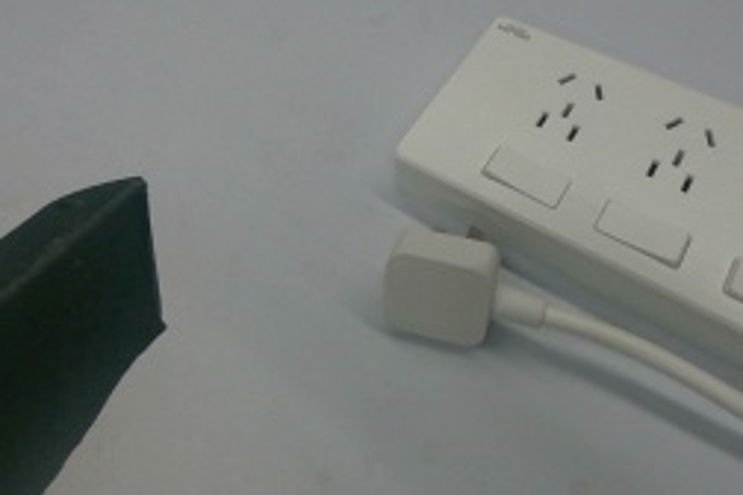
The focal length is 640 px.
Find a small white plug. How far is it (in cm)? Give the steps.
Location: (443, 266)
Edges: (388, 275), (494, 299)
Size in pixels = sqrt((494 - 388)^2 + (299 - 275)^2) = 109 px
Real size: about 3.5 cm
Distance from the camera = focal length * real size / size in pixels = 640 * 3.5 / 109 = 20.6 cm
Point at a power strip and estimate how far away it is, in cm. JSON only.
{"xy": [620, 181], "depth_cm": 23.0}
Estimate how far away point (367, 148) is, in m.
0.275
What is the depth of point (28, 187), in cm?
27.4
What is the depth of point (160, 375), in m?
0.224
